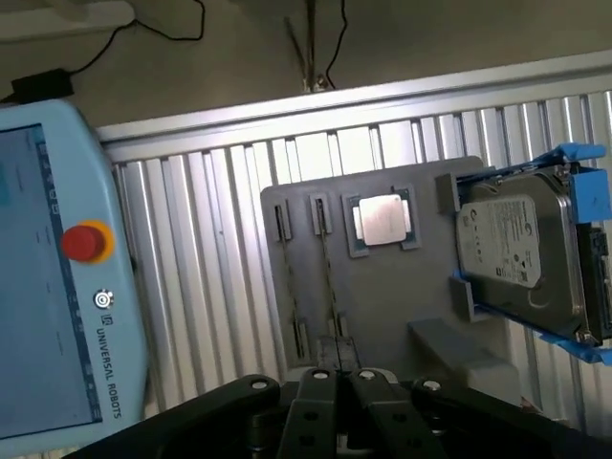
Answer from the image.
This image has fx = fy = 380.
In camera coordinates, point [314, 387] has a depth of 10 centimetres.
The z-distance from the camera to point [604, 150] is 19 centimetres.
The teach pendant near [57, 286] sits 32 centimetres from the camera.
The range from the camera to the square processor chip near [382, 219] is 33 centimetres.
